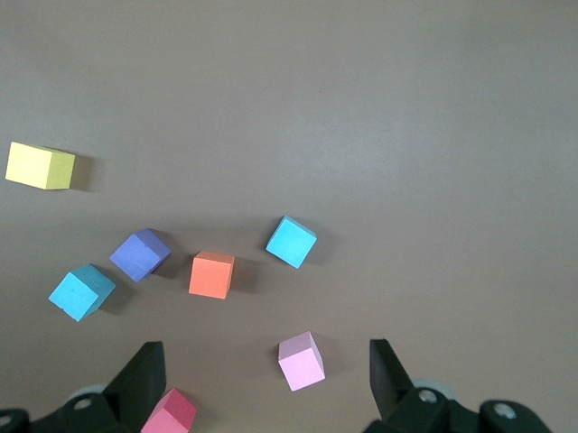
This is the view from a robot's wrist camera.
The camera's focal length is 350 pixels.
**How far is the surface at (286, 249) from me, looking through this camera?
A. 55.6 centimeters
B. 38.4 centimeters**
A

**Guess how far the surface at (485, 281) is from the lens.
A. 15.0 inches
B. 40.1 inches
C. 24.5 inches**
C

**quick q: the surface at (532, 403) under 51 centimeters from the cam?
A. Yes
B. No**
B

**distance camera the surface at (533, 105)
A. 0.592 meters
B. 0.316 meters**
A

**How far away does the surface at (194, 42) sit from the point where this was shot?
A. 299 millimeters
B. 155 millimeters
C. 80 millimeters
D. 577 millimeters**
D

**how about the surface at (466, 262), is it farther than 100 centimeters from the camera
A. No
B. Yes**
A

